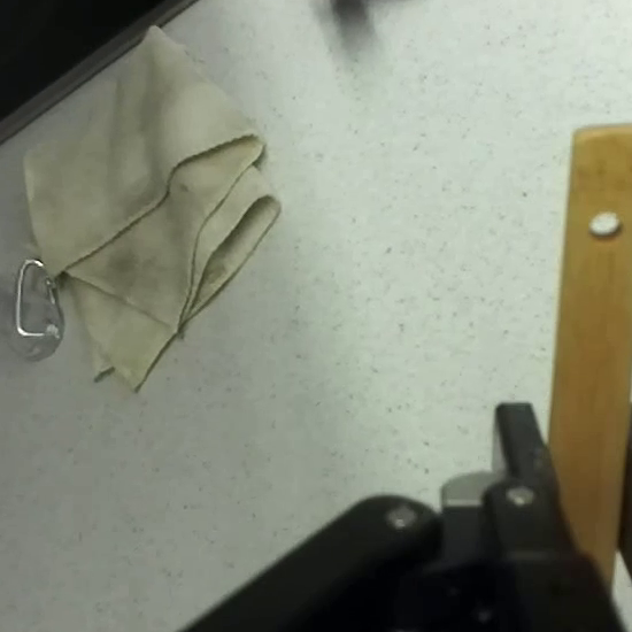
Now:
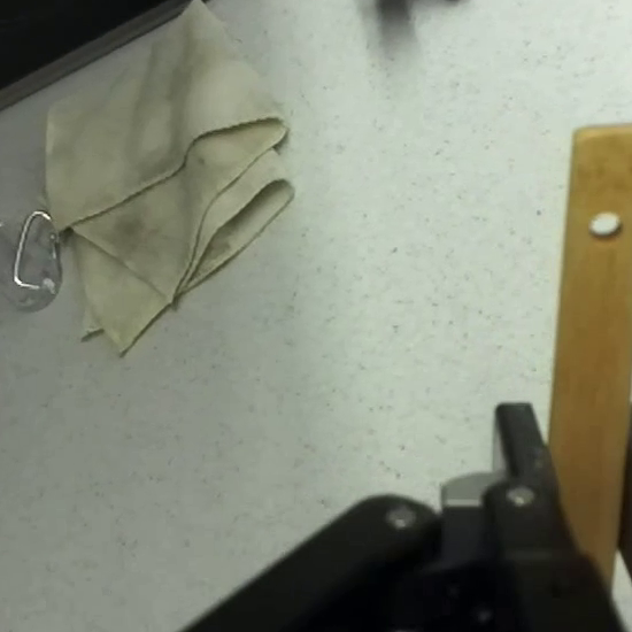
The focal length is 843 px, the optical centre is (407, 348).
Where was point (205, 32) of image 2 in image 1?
[167, 58]
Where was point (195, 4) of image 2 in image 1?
[153, 30]
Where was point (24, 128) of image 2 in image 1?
[2, 177]
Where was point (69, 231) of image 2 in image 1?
[64, 275]
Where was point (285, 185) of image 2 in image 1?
[271, 201]
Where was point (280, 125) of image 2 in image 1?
[256, 141]
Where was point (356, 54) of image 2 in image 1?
[320, 59]
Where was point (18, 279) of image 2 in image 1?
[22, 330]
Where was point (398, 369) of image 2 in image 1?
[410, 366]
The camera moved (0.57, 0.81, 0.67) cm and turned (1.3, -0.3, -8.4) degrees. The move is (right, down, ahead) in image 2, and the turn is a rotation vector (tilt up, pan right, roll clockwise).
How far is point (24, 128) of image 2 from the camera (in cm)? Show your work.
Same point in image 1: (2, 177)
Lens distortion: small
With the camera's turn undone = (2, 177) rotated by (-1.3, 0.3, 8.4) degrees = (37, 141)
Parallax in x = 37 − 24 = 13 px
Pixels from centre = 37 − 407 = -370 px
Depth = (focal length × move right − pixels from centre × move ahead) / parallax = (843 × 0.57 − (-370) × 0.67) / 13 = (480.51 − (-247.9)) / 13 = 728.41 / 13 = 56.0 cm
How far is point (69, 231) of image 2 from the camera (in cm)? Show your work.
Same point in image 1: (64, 275)
Lens distortion: small
With the camera's turn undone = (64, 275) rotated by (-1.3, 0.3, 8.4) degrees = (83, 246)
Parallax in y = 246 − 231 = 15 px
Pixels from centre = 246 − 348 = -102 px
Depth = (focal length × move down − pixels from centre × move ahead) / parallax = (843 × 0.81 − (-102) × 0.67) / 15 = (682.83 − (-68.34)) / 15 = 751.17 / 15 = 50.1 cm
